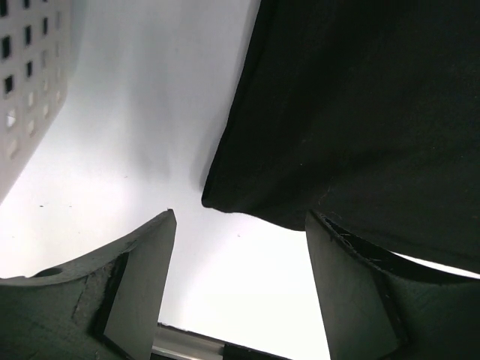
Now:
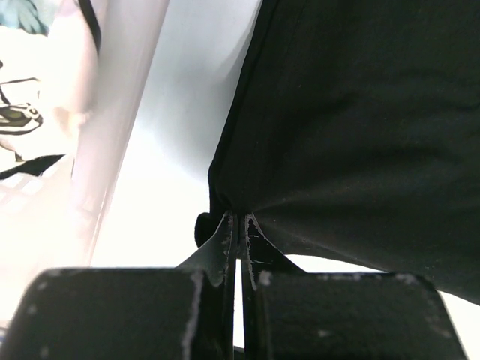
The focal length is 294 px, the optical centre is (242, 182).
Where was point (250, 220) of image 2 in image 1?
on the gripper
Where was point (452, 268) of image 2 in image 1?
out of view
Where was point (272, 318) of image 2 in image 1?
on the gripper
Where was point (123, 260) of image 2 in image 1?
hidden
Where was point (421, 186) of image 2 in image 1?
out of view
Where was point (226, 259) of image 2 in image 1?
on the gripper
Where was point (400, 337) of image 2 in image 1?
on the gripper
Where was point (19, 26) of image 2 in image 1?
out of view
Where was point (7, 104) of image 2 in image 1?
out of view
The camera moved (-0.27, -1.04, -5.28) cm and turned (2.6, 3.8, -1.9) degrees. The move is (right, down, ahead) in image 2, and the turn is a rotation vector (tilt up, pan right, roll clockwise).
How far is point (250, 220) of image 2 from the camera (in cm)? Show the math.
Match in image 1: it moves with the camera, so can't triangulate
Depth by eye ≈ 12.8 cm
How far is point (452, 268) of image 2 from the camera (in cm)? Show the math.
Match in image 1: out of view, so can't triangulate
Depth by eye ≈ 22.9 cm
